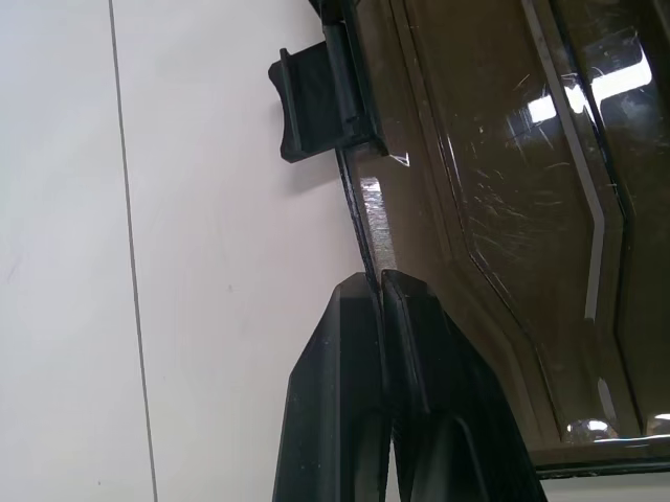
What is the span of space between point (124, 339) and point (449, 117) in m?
0.148

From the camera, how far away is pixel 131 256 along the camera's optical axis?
0.169m

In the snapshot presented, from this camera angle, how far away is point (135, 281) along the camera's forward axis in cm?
16.7

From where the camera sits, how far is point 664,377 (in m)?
0.092

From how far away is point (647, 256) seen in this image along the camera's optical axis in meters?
0.095

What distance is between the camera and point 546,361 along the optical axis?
101 mm

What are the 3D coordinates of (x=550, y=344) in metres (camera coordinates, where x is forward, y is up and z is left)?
(0.101, -0.023, -0.053)

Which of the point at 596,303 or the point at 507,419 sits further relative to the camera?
the point at 596,303

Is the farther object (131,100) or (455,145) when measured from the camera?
(131,100)

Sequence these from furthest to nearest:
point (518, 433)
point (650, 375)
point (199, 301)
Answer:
point (199, 301) > point (650, 375) > point (518, 433)

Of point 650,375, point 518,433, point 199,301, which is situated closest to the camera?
point 518,433

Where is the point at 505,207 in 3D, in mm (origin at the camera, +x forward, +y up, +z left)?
(107, 12, -44)

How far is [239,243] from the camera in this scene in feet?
0.476

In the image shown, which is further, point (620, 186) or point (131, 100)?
point (131, 100)

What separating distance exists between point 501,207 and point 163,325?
0.127 meters

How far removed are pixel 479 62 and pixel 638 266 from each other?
6.6 cm

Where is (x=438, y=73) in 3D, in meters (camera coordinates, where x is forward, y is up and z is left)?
(0.116, 0.051, -0.029)

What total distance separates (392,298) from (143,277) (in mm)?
121

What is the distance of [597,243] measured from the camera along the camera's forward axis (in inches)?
3.91

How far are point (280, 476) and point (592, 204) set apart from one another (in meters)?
0.094

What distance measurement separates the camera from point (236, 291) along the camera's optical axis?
0.144 meters

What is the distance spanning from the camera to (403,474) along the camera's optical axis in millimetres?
66

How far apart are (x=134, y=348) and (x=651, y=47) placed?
7.54 inches
